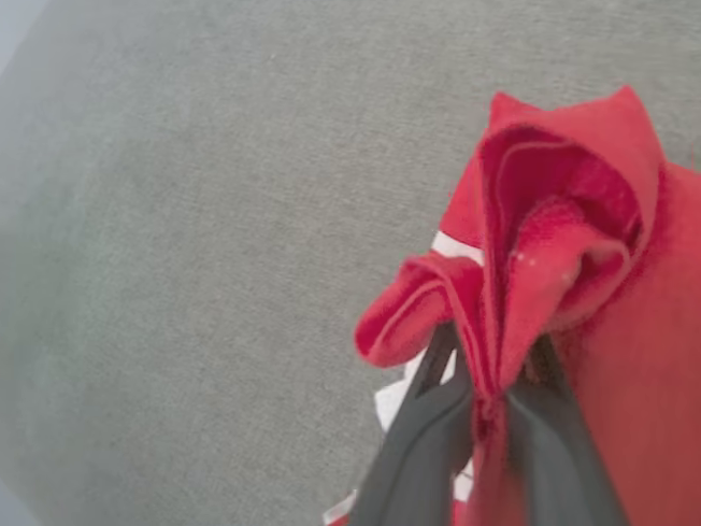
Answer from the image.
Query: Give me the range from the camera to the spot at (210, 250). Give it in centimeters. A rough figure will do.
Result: 29
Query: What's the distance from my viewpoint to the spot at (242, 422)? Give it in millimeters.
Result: 250
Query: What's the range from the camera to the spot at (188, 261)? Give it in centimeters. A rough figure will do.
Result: 29
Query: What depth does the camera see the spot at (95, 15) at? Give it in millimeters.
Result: 476
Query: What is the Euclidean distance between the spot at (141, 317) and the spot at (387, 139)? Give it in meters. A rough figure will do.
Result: 0.16
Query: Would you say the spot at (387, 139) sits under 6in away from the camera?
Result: no
